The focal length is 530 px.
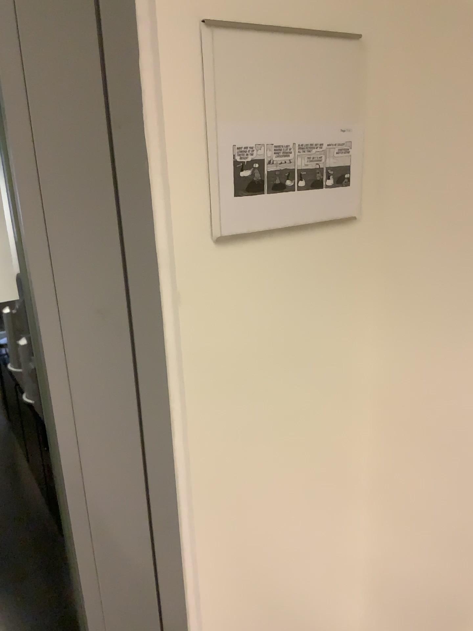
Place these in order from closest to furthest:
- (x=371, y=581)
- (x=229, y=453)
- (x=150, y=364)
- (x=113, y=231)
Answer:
1. (x=113, y=231)
2. (x=150, y=364)
3. (x=229, y=453)
4. (x=371, y=581)

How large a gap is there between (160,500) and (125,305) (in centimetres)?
26

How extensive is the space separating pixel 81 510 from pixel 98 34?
1.63 ft

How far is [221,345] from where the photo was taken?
0.62 metres

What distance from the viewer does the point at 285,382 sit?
69cm

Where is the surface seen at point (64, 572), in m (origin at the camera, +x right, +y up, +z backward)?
(-0.68, -1.05, -2.10)

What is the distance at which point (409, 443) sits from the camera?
0.73 metres

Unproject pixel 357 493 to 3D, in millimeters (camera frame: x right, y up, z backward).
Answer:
(191, -289, -828)

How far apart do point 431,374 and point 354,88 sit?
369 millimetres

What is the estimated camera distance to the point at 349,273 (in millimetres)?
710

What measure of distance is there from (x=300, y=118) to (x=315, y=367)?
32 cm

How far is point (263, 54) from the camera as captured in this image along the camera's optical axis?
0.56 m

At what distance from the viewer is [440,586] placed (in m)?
0.73

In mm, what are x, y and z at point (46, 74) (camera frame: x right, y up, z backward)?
(-168, 209, -470)

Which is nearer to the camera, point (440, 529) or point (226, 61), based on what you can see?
point (226, 61)

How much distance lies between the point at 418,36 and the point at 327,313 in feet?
1.12

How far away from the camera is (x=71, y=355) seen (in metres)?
0.55

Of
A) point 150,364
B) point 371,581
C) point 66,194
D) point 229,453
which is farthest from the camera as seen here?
point 371,581

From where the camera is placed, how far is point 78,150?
50 cm

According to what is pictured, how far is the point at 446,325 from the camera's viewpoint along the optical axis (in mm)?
643

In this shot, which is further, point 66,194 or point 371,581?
point 371,581

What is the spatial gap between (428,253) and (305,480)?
362 millimetres

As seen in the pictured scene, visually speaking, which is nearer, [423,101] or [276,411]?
[423,101]
